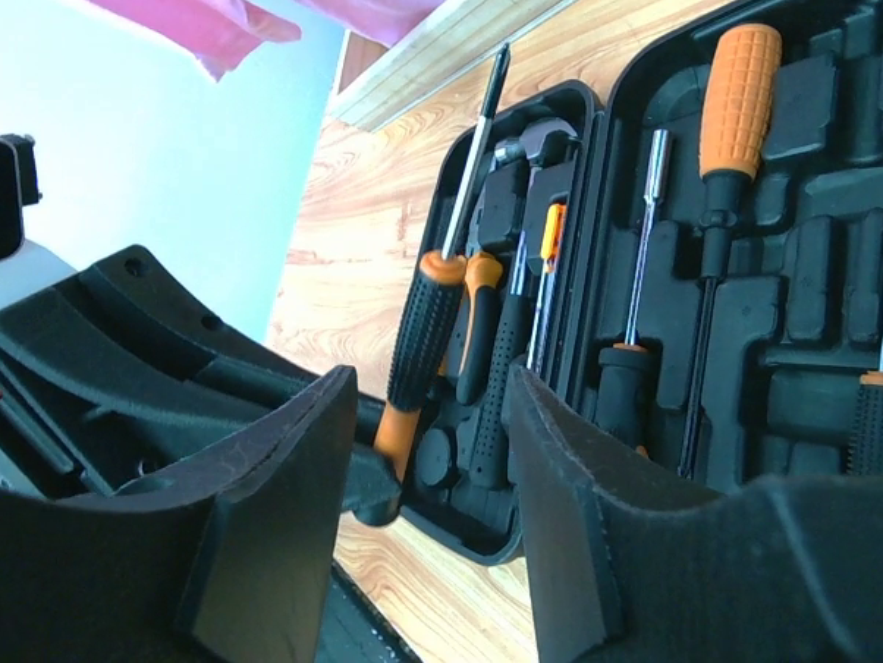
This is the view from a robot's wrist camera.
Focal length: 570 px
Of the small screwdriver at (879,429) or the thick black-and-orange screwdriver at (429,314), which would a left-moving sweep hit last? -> the thick black-and-orange screwdriver
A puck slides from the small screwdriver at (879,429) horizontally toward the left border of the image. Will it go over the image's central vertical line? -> yes
